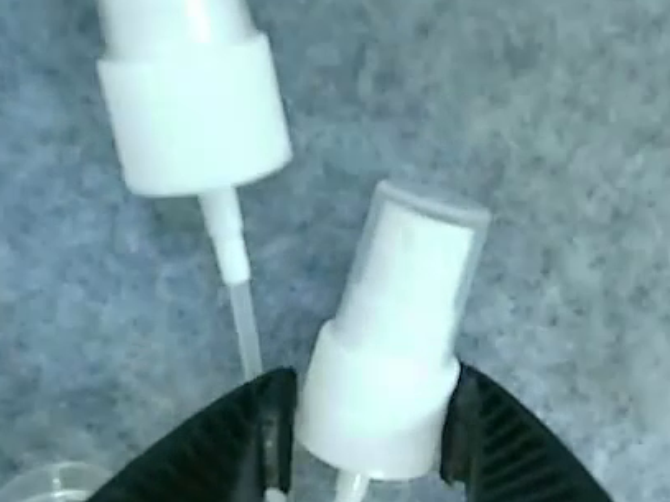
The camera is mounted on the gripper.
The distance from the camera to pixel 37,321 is 11.8cm.
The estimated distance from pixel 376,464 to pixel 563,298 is 3.9cm.
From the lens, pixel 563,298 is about 11.4cm away.
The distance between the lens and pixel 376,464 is 10.7cm.
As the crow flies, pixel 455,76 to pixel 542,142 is 1.6cm.
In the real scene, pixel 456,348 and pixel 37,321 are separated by 6.6cm, point to point.
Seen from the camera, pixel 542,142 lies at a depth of 10.8cm.
